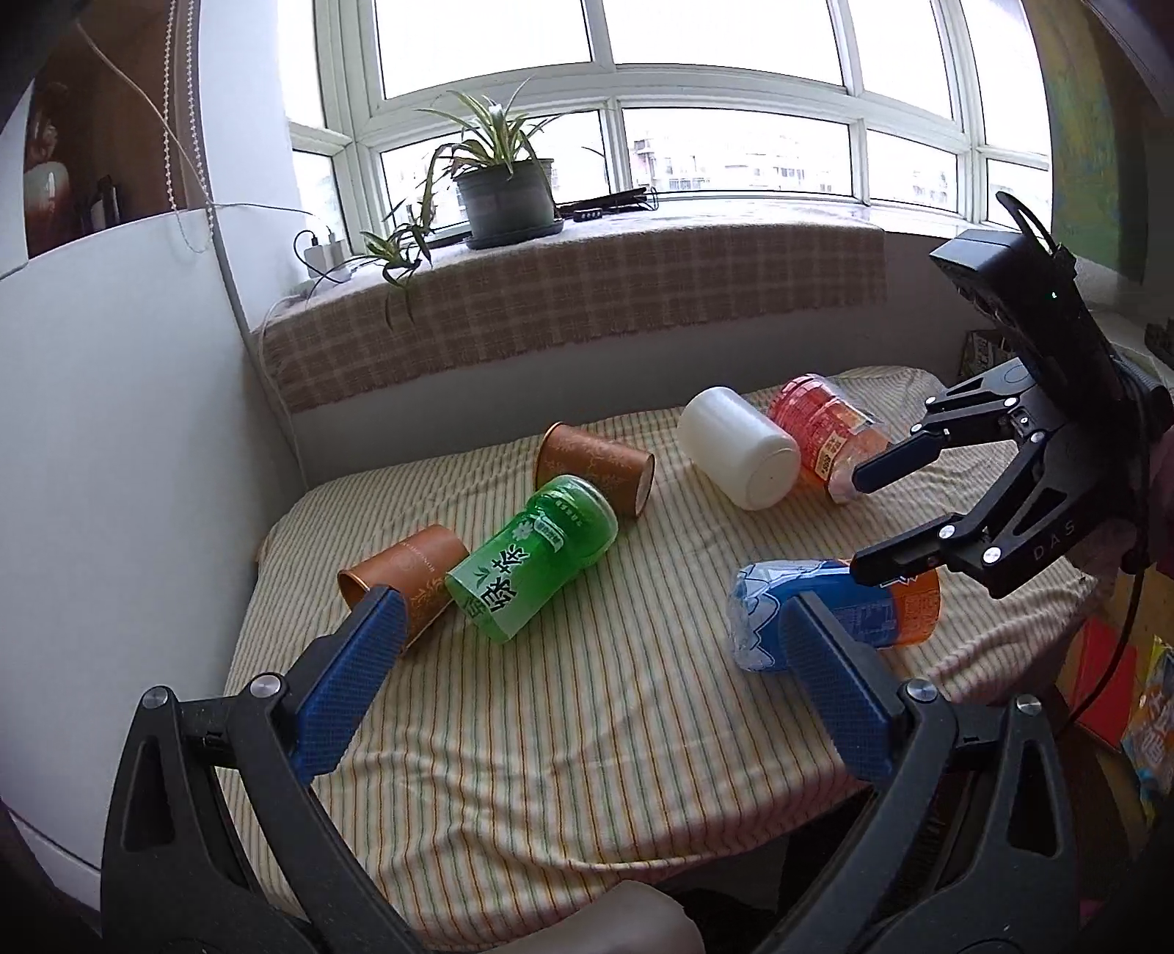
A gripper closing on the white cup at (735,445) needs an opening of about 2.6 inches.
The green cup at (564,528) is at a depth of 11.5 inches.
Measured from the camera, the white cup at (735,445) is 13.0 inches away.
